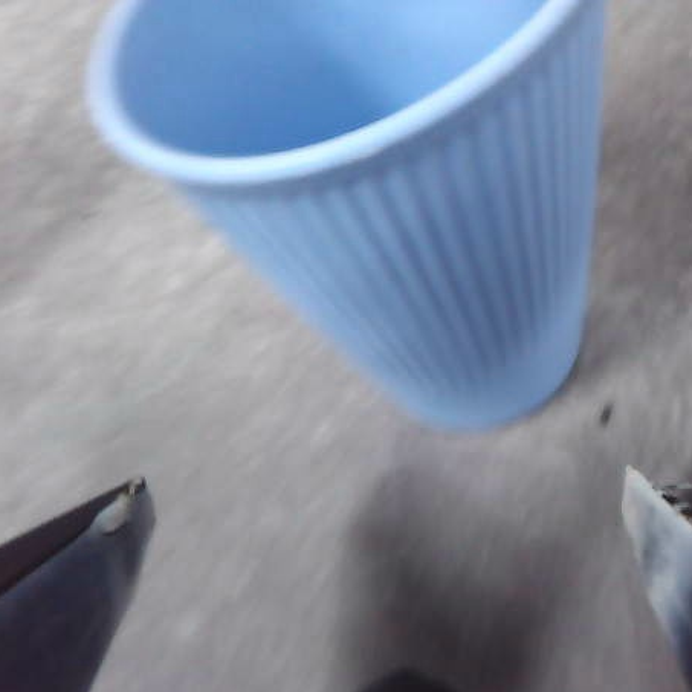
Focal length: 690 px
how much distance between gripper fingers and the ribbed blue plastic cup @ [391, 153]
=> 72 mm
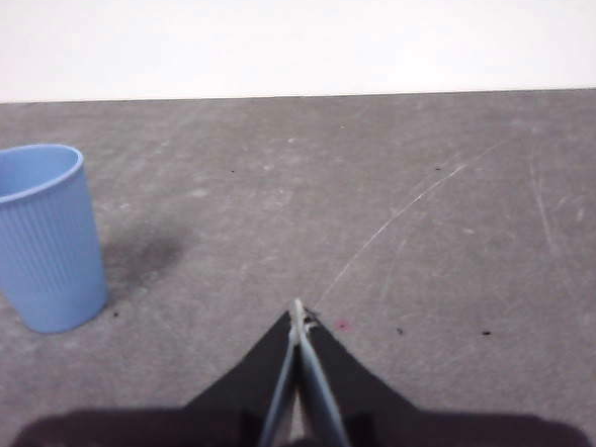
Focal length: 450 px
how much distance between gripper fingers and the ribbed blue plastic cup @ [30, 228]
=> 197 mm
